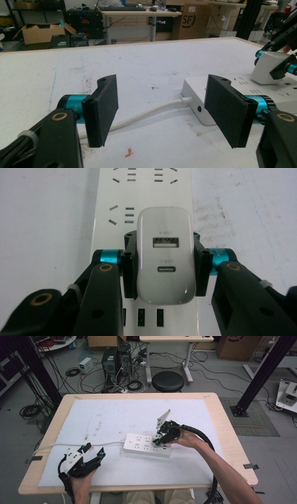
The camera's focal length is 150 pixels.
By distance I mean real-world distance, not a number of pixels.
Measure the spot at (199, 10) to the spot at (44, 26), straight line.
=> 95.0 inches.
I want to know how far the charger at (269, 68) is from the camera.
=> 9.7 inches.
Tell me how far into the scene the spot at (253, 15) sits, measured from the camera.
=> 49.5 inches.
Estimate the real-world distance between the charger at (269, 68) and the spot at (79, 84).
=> 13.0 inches.
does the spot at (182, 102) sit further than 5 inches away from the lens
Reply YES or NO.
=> YES.
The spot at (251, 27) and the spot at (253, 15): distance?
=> 4.2 inches.
